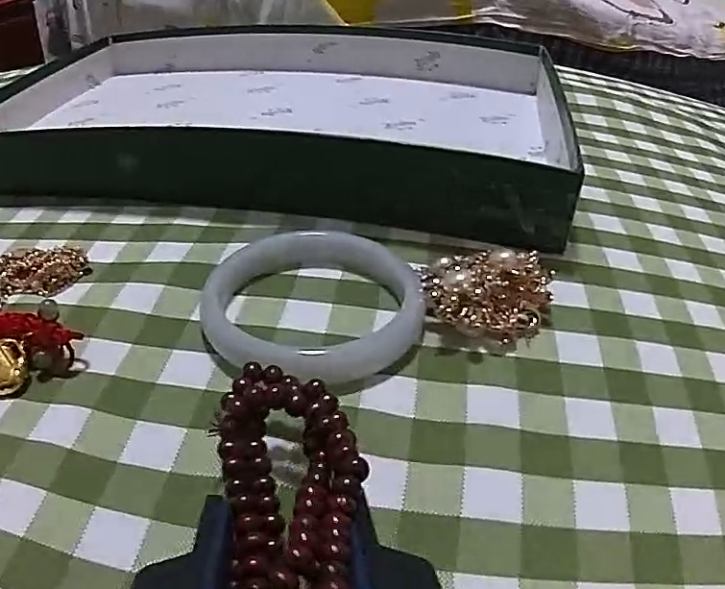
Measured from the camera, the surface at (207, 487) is 13.0 cm away.
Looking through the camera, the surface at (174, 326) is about 17.7 cm away.
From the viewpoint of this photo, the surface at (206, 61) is 40.8 cm away.
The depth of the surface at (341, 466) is 11.3 cm.
